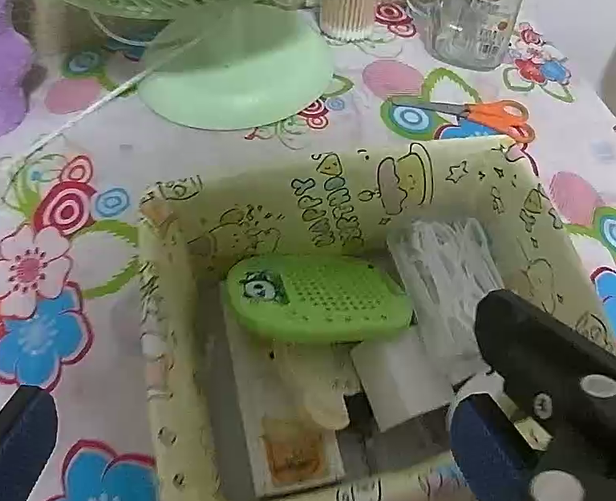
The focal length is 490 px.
Question: camera to the pale green fabric box at [177, 397] distance pls
(A) 0.098 metres
(B) 0.180 metres
Answer: (B)

Question: The green perforated case at [325, 308] is how far from the camera?
(A) 0.233 metres
(B) 0.497 metres
Answer: (A)

Question: Depth comparison between point [419, 479] and point [563, 191]: which is farther?
(A) point [563, 191]
(B) point [419, 479]
Answer: (A)

Question: Which is at less depth: point [143, 462] or point [411, 7]?
(A) point [143, 462]
(B) point [411, 7]
Answer: (A)

Question: What is the true 3D distance from point [563, 191] to the green perforated case at [325, 308]?
(A) 0.253 metres
(B) 0.165 metres
(C) 0.108 metres
(D) 0.387 metres
Answer: (A)

Question: Tell me the distance from the viewpoint to point [304, 270].
(A) 0.189 metres
(B) 0.135 metres
(C) 0.265 metres
Answer: (C)

